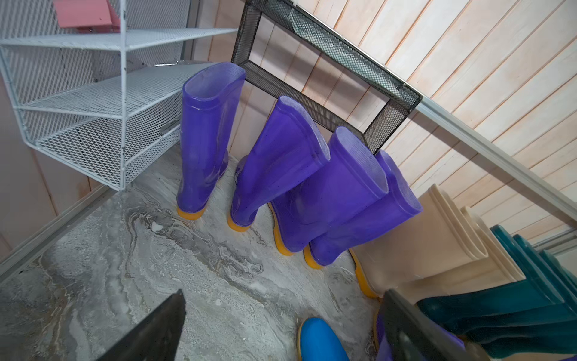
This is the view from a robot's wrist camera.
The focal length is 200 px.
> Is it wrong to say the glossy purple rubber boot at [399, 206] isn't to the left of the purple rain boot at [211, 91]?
No.
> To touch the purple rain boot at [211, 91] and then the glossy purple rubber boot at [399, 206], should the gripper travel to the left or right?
Right.
